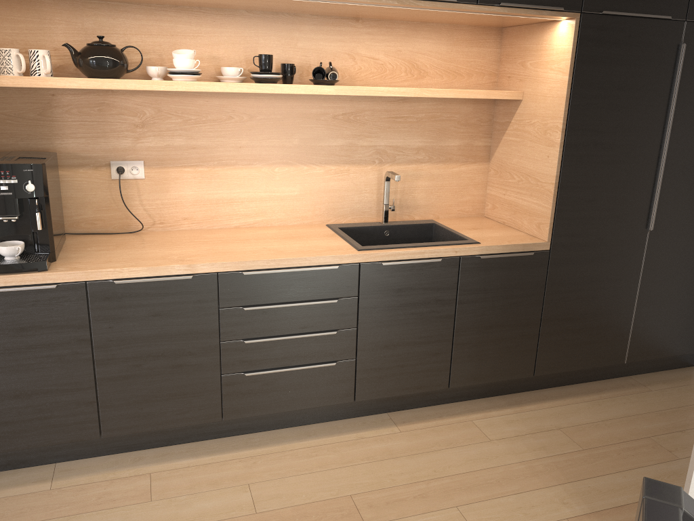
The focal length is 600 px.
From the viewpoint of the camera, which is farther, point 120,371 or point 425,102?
point 425,102

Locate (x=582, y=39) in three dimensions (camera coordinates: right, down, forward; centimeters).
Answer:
(106, -99, 270)

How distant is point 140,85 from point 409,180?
1.46 metres

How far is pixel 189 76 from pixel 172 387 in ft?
4.33

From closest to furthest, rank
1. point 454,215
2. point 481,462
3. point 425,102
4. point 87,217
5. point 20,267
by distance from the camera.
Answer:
1. point 20,267
2. point 481,462
3. point 87,217
4. point 425,102
5. point 454,215

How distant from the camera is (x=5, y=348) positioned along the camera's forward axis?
229 centimetres

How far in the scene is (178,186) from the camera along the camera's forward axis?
2.90m

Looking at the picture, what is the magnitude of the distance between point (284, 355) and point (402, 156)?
1265mm

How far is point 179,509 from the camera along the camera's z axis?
2281mm

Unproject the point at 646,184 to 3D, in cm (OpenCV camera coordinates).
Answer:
(152, -38, 305)

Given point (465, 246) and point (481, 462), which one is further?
point (465, 246)

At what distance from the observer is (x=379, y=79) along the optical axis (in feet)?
10.1

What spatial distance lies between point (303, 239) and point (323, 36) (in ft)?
3.27

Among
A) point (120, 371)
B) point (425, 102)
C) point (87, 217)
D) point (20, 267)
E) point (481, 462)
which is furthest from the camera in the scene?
point (425, 102)

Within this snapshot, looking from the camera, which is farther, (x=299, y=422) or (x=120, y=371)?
(x=299, y=422)

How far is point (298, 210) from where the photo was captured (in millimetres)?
3124

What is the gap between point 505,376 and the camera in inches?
122

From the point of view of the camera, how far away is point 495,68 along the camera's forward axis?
3.25 meters

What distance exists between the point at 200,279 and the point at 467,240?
1277mm

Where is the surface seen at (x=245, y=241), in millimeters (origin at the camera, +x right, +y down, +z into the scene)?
(-469, -86, 2783)

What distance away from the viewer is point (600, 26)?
2.72m

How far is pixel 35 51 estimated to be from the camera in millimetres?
2408

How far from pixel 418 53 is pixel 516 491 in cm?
213
